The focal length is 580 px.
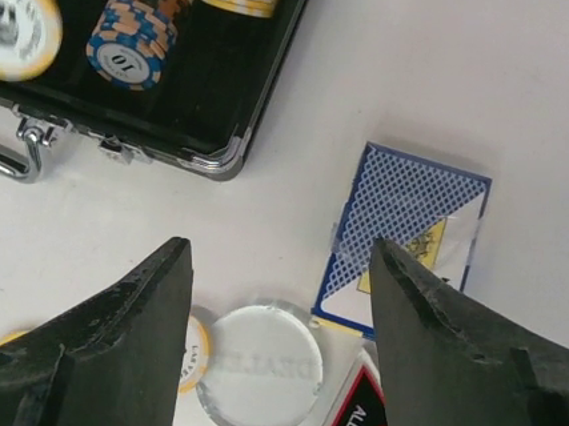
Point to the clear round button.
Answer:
(260, 369)

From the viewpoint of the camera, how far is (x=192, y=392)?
28.9 centimetres

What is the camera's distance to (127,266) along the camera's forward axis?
0.305m

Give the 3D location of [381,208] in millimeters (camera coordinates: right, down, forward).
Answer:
(47, -3, 280)

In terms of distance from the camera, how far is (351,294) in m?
0.274

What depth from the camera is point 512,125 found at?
1.001 ft

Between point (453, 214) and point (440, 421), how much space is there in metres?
0.203

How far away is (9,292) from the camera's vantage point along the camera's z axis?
30.6cm

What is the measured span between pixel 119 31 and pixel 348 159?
0.134 meters

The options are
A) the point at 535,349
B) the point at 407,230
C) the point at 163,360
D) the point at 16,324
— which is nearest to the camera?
the point at 535,349

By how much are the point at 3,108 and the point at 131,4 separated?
0.348ft

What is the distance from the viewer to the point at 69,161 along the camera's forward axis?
1.041 ft

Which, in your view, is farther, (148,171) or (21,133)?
(148,171)

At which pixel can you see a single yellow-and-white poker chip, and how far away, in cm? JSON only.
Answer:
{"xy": [15, 19], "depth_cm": 18.6}

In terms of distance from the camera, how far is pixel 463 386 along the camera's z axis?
7.5cm

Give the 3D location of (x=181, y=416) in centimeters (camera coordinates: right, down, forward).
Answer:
(-5.1, 10.0, 28.9)

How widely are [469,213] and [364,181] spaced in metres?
0.053

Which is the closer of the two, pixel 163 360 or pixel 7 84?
pixel 163 360

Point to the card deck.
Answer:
(405, 236)

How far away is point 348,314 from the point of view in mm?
272
